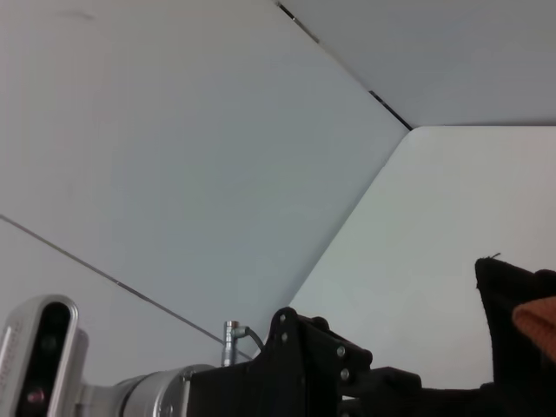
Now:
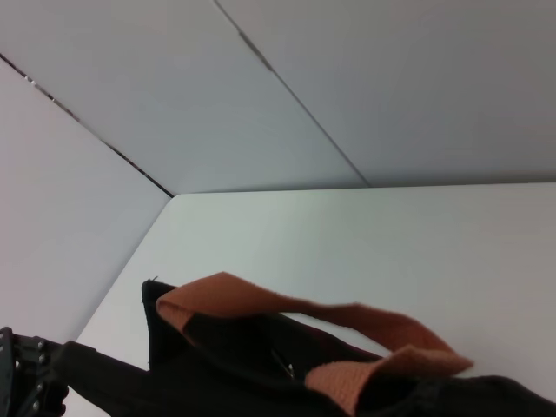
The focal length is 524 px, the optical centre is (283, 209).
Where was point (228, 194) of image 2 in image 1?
[490, 128]
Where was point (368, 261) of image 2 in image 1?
out of view
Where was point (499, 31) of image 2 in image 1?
out of view
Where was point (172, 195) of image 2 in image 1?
[411, 128]
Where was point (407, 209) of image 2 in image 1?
out of view
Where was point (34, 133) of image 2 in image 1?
[274, 57]
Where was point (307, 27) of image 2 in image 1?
out of view
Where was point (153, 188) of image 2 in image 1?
[390, 117]
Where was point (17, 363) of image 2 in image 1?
[307, 360]
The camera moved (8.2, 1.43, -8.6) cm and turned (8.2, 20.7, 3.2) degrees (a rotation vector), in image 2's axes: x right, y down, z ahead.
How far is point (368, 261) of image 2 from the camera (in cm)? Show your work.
In image 1: out of view, so can't triangulate
Depth by eye ≈ 49.7 cm
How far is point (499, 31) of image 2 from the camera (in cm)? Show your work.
In image 1: out of view, so can't triangulate
Depth by eye ≈ 34.3 cm
